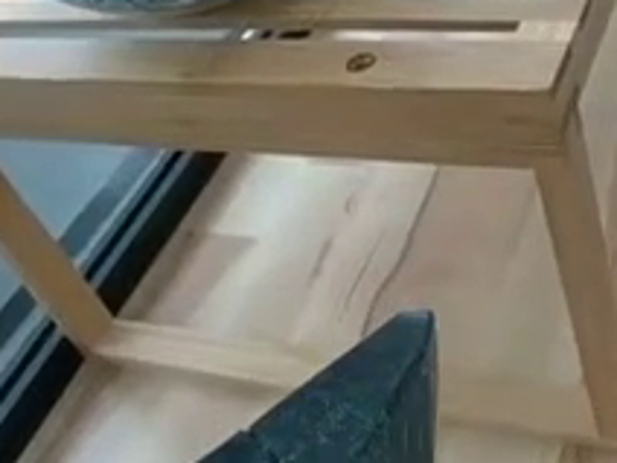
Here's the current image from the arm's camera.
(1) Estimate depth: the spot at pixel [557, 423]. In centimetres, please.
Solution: 34.0 centimetres
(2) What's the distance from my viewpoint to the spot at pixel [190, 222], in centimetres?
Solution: 49.8 centimetres
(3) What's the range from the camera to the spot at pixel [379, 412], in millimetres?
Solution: 78 millimetres
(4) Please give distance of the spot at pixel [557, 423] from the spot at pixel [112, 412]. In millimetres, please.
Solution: 192 millimetres
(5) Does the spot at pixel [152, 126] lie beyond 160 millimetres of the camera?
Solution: Yes
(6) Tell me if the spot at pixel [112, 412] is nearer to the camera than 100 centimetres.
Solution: Yes
